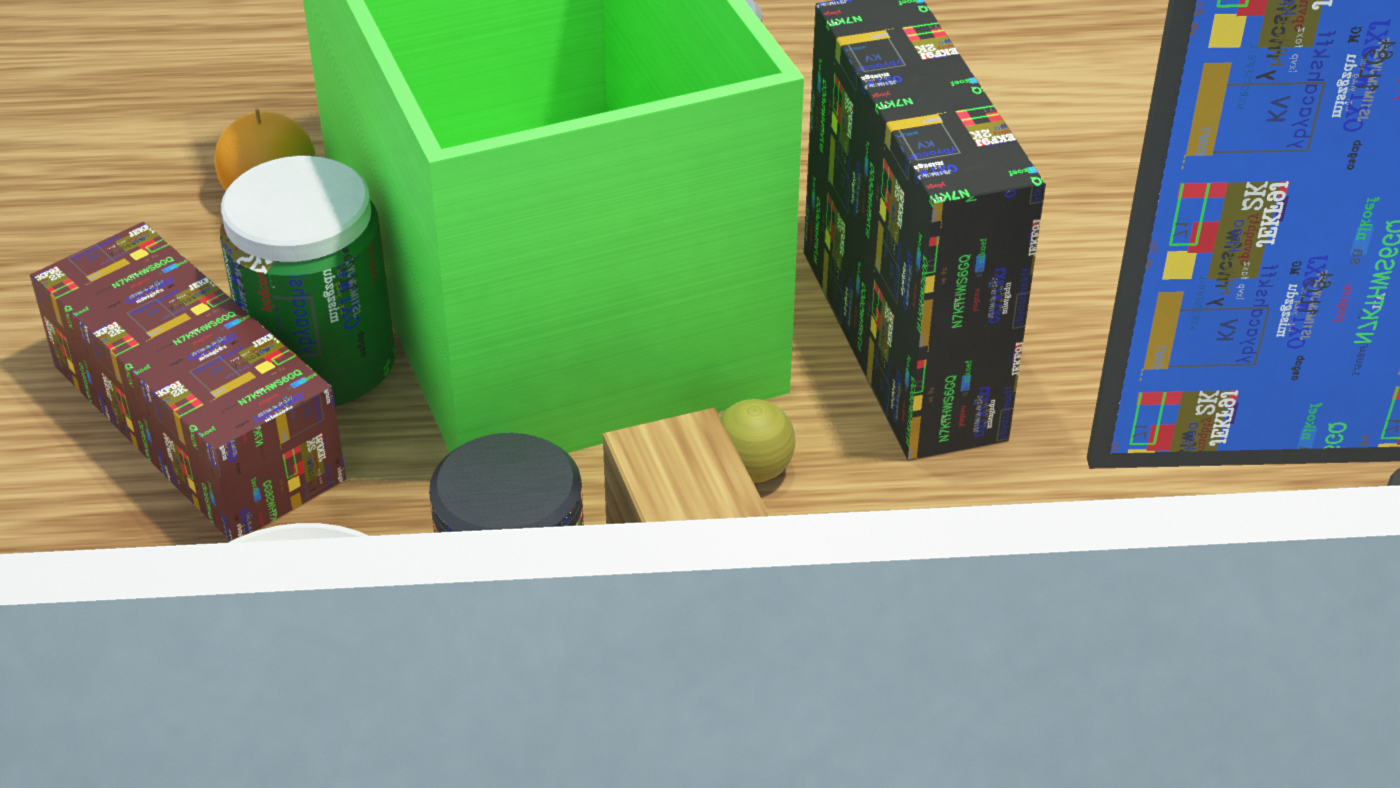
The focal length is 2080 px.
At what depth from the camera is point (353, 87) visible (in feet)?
3.860

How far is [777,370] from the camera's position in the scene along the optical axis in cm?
120.3

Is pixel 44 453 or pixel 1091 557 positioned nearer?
pixel 1091 557

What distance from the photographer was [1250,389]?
3.285ft

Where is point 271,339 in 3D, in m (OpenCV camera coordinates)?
(-0.236, -0.030, 1.144)

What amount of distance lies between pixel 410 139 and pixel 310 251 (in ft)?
0.379

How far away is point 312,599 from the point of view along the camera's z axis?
600 millimetres

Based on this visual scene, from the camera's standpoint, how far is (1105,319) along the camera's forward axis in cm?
126.9

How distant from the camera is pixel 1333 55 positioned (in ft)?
2.864

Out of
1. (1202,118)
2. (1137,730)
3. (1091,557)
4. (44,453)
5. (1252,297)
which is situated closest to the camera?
(1091,557)

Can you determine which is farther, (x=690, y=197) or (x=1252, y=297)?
(x=690, y=197)

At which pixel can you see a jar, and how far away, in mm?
(312, 267), 1135 mm

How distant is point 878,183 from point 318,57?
14.56 inches

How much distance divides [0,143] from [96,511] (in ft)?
1.219

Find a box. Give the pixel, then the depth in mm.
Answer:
(919, 223), 1081 mm

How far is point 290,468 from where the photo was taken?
1.128 metres

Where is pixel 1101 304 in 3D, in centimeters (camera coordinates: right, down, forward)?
(24.7, -5.5, 128.0)

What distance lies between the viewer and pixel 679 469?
105.6 centimetres

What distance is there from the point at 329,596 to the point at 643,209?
0.516 metres
